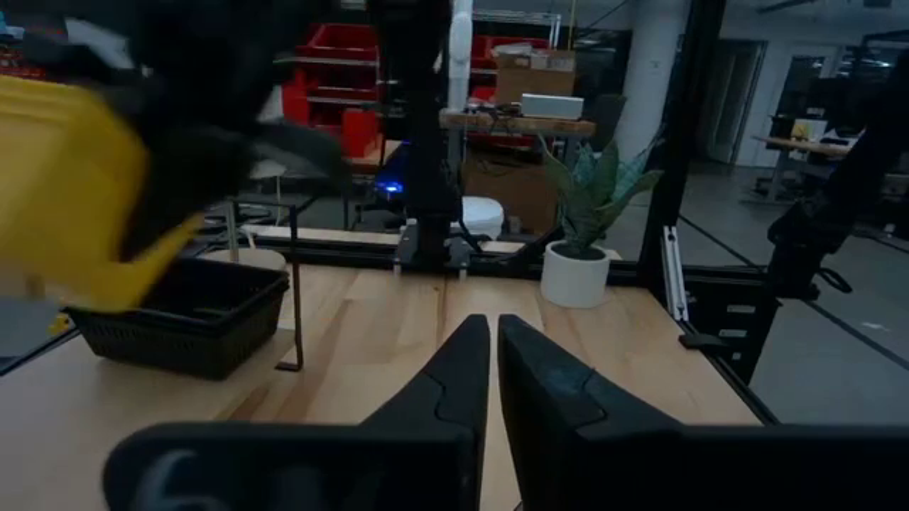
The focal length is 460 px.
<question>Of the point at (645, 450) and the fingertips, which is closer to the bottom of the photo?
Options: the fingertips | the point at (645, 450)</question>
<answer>the point at (645, 450)</answer>
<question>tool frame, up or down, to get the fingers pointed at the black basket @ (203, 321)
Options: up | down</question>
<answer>down</answer>
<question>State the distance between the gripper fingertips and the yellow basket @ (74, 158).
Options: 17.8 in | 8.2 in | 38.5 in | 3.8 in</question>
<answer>8.2 in</answer>
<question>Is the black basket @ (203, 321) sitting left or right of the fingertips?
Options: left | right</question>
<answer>left</answer>
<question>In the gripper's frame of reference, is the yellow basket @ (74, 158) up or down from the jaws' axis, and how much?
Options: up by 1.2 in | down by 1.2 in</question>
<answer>up by 1.2 in</answer>
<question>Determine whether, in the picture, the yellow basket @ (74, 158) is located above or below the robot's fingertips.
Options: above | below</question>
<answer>above</answer>
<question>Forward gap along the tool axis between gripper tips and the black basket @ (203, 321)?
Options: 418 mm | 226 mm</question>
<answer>226 mm</answer>
